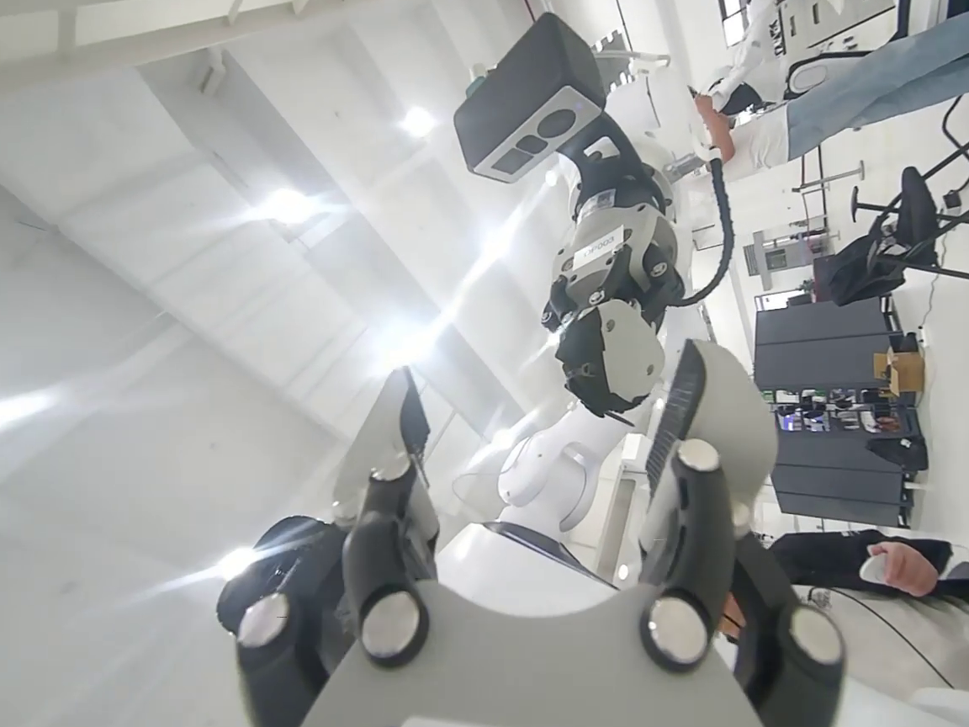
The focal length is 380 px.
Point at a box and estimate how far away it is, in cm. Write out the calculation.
Position in the image: (903, 369)
Edges: (898, 352), (898, 395)
Apparent size = 395 − 352 = 43 px
Real size ≈ 41.2 cm
Depth = focal length × real size ÷ apparent size = 380 × 41.2 ÷ 43 = 364.1 cm
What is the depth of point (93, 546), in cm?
313.2
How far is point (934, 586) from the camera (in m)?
0.813
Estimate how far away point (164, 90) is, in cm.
346.2
